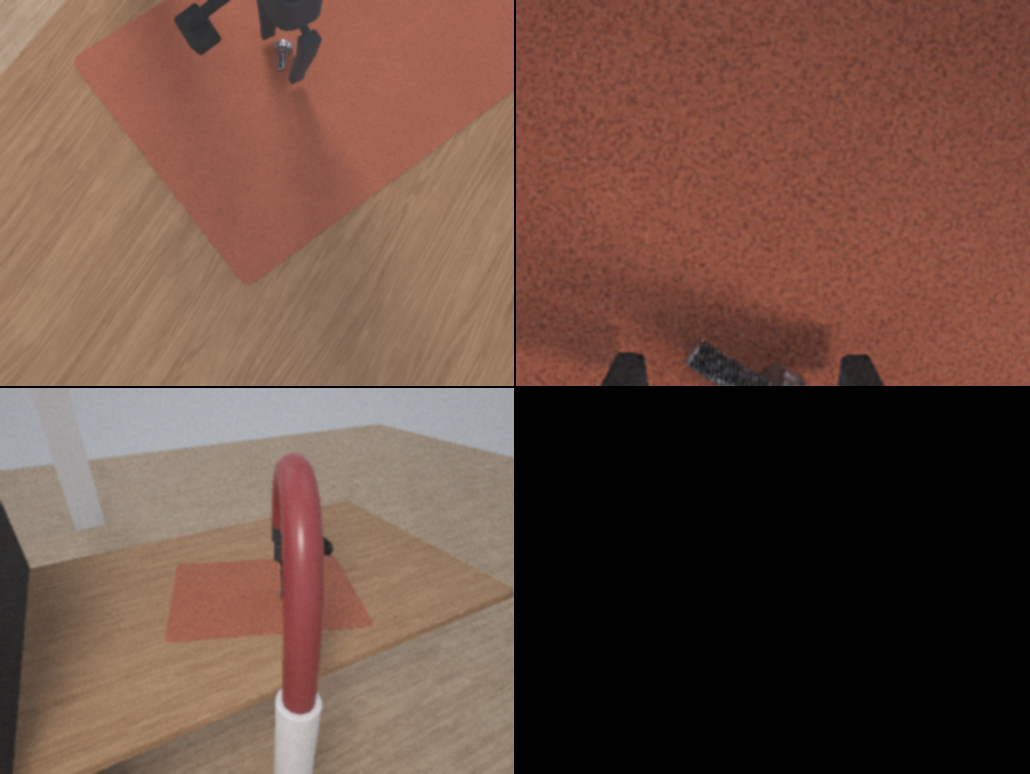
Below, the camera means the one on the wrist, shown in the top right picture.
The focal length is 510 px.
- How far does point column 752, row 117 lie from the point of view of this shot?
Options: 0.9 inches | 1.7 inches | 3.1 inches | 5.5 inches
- 5.5 inches
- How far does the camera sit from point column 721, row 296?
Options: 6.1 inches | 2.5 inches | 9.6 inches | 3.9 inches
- 6.1 inches
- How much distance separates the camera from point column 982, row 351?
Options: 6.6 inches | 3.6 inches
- 6.6 inches
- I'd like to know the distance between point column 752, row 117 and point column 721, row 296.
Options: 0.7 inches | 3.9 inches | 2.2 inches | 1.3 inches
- 2.2 inches
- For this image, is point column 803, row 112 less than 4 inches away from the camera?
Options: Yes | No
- No
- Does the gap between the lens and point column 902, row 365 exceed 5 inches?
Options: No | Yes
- Yes
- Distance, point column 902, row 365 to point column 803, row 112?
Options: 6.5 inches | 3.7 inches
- 3.7 inches
